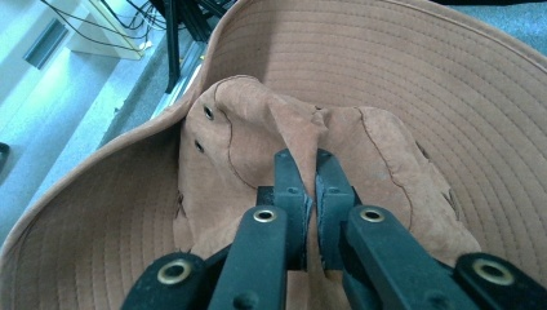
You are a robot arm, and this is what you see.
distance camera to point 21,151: 1.4 meters
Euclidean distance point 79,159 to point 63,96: 0.4 meters
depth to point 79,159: 1.3 meters
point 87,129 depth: 1.4 meters
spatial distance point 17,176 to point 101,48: 0.8 meters
